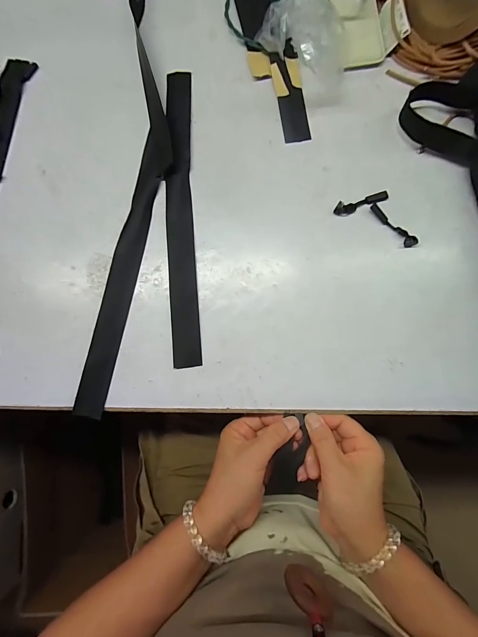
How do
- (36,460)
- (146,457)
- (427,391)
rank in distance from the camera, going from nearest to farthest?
(427,391) → (146,457) → (36,460)

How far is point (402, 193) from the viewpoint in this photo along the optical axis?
33.9cm

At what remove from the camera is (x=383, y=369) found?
321 millimetres

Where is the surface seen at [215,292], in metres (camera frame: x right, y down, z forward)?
(-0.026, -0.028, 0.339)

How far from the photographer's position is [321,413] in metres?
0.319

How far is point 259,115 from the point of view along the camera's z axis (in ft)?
1.185

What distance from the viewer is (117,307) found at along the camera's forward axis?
0.340 m

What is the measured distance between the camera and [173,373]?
328 mm

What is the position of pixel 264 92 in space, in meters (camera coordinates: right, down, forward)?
(0.030, -0.268, 0.363)

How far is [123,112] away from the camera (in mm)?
373

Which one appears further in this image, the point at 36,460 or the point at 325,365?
the point at 36,460

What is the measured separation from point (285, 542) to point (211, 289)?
0.865 feet

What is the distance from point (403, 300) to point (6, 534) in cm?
86.1

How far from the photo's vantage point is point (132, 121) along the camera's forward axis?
1.212 ft

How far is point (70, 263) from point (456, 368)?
0.438m

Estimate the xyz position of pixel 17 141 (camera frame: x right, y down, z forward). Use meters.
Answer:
(-0.273, -0.219, 0.376)

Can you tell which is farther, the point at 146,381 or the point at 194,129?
the point at 194,129

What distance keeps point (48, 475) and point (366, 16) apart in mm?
1009

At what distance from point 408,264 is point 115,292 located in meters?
0.326

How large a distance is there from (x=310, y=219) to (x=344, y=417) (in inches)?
8.57

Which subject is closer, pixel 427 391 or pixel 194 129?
pixel 427 391

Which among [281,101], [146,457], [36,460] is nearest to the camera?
[281,101]

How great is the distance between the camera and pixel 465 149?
330 millimetres
